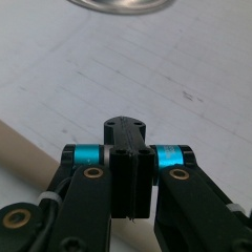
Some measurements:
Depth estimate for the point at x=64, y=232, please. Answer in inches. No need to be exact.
Its depth is about 2 in.
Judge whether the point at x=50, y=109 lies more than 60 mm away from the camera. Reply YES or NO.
YES.
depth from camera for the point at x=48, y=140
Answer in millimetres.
The camera is 138 mm from the point at x=48, y=140.
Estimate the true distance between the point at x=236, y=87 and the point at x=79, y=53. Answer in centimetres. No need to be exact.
Best guess: 13 cm.
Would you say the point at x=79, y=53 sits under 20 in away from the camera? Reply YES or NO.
YES.
